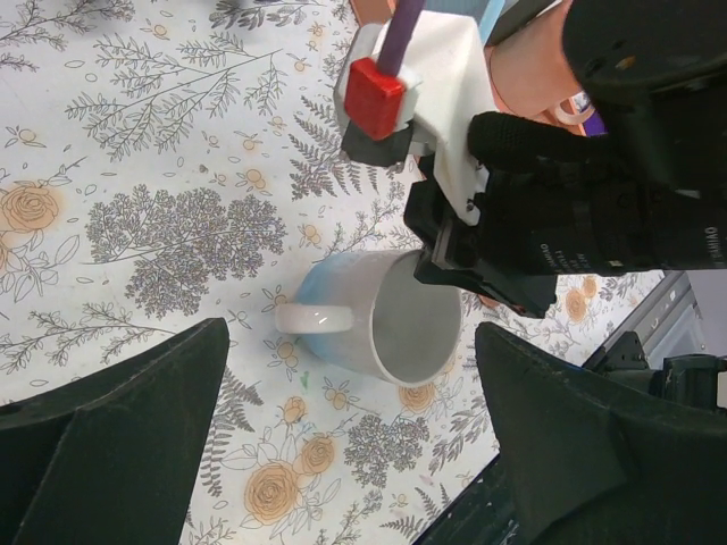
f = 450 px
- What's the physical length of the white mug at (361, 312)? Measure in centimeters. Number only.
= 11.7
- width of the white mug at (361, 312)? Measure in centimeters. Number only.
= 7.9
